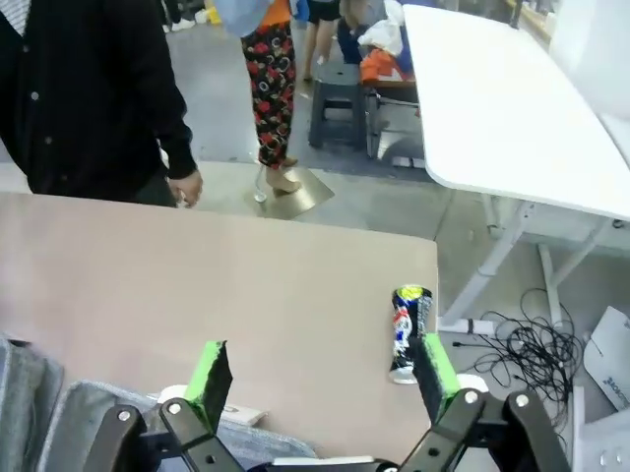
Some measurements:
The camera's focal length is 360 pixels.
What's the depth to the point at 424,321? approximately 0.41 meters
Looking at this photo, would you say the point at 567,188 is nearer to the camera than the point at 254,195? yes
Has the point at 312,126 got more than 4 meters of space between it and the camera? no
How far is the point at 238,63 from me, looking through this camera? approximately 2.52 meters
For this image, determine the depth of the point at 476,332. approximately 1.25 meters
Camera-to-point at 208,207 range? approximately 1.61 meters
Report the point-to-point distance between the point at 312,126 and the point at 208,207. approximately 0.74 meters
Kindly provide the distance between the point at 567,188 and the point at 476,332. approximately 0.80 meters
